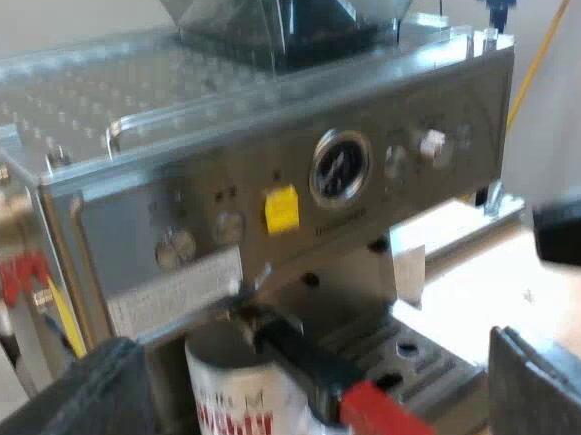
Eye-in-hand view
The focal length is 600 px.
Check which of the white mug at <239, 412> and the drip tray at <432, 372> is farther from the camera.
Between the white mug at <239, 412> and the drip tray at <432, 372>, the more distant from the lens is the drip tray.
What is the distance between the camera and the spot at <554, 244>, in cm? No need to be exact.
The spot at <554, 244> appears at a camera distance of 24 centimeters.
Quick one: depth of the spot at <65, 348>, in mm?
The depth of the spot at <65, 348> is 387 millimeters.
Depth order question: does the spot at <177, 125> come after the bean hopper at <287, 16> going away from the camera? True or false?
false
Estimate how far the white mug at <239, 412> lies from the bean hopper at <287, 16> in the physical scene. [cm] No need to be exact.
As the crow flies, the bean hopper at <287, 16> to the white mug at <239, 412> is 25 centimeters.
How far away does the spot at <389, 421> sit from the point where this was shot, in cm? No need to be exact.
The estimated depth of the spot at <389, 421> from the camera is 28 centimeters.
